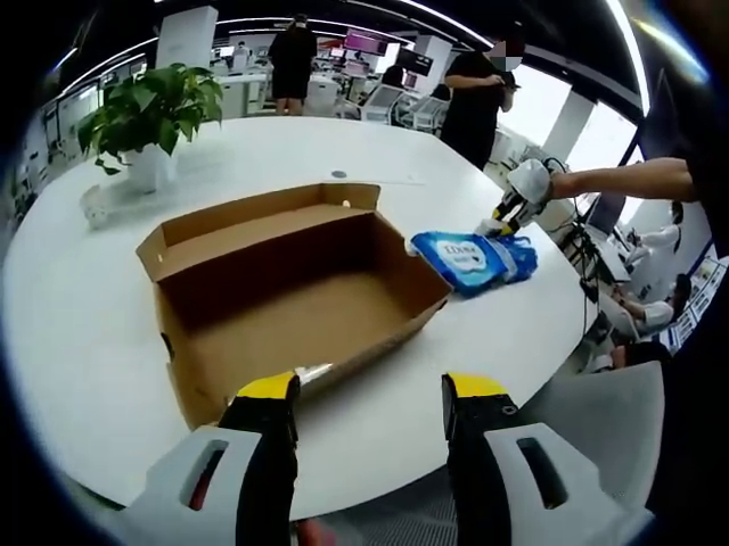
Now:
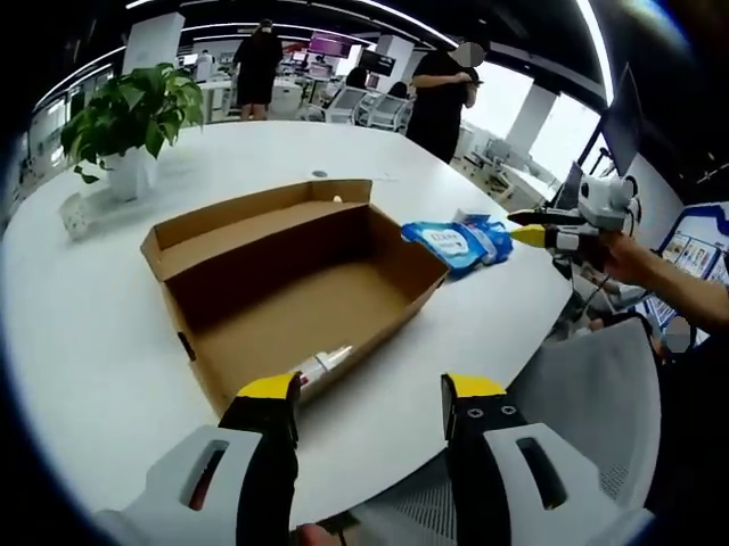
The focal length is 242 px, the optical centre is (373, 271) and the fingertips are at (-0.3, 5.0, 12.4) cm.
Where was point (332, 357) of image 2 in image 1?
[310, 372]
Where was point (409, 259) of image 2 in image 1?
[412, 274]
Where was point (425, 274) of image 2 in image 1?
[427, 292]
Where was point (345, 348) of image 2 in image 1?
[326, 365]
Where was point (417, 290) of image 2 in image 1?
[418, 307]
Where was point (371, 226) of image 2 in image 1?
[376, 236]
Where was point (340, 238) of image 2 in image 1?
[343, 246]
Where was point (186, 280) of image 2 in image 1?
[182, 280]
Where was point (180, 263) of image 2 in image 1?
[178, 263]
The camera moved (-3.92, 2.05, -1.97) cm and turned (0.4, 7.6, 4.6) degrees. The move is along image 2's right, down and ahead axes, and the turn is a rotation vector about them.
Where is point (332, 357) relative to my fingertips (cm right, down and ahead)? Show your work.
Match in image 1: (310, 372)
Lens distortion: small
With the camera's turn undone = (310, 372) rotated by (-0.4, -7.6, -4.6) degrees = (283, 385)
Parallax in x = 283 - 332 = -49 px
Pixels from centre = 283 - 373 = -90 px
Depth = (focal length * move right - pixels from centre * move ahead) / parallax = (242 * (-3.92) - (-90) * (-1.97)) / (-49) = (-948.64 - 177.3) / (-49) = -1125.94 / (-49) = 23.0 cm
Right of the camera ~ -4.2 cm
Down from the camera ~ 8.8 cm
From the fingertips = (right, down, depth) - fingertips = (-4.2, 8.8, 23.0) - (-0.3, 5.0, 12.4) = (-3.9, 3.8, 10.6) cm
If I closed now, would that point be between the fingertips? no
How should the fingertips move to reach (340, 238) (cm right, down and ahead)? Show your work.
Match in image 1: (343, 246)
Lens distortion: small
With the camera's turn undone = (343, 246) rotated by (-0.4, -7.6, -4.6) degrees = (308, 251)
Parallax in x = 308 - 340 = -32 px
Pixels from centre = 308 - 373 = -65 px
Depth = (focal length * move right - pixels from centre * move ahead) / parallax = (242 * (-3.92) - (-65) * (-1.97)) / (-32) = (-948.64 - 128.05) / (-32) = -1076.69 / (-32) = 33.6 cm
Right of the camera = (x - centre x) * depth / focal length = (340 - 373) * 33.6 / 242 = -4.6 cm
Down from the camera = (y - centre y) * depth / focal length = (238 - 271) * 33.6 / 242 = -4.6 cm
From the fingertips = (right, down, depth) - fingertips = (-4.6, -4.6, 33.6) - (-0.3, 5.0, 12.4) = (-4.3, -9.6, 21.2) cm
If I closed now, would that point be between the fingertips? no
